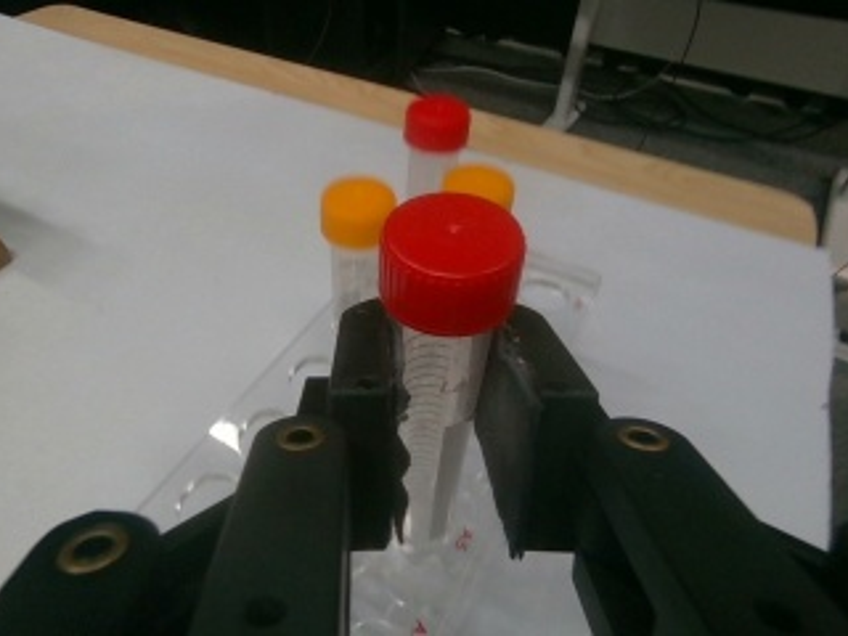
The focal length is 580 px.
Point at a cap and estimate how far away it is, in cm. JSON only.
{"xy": [454, 242], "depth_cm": 6.7}
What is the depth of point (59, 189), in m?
0.371
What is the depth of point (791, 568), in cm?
5.0
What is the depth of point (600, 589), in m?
0.070
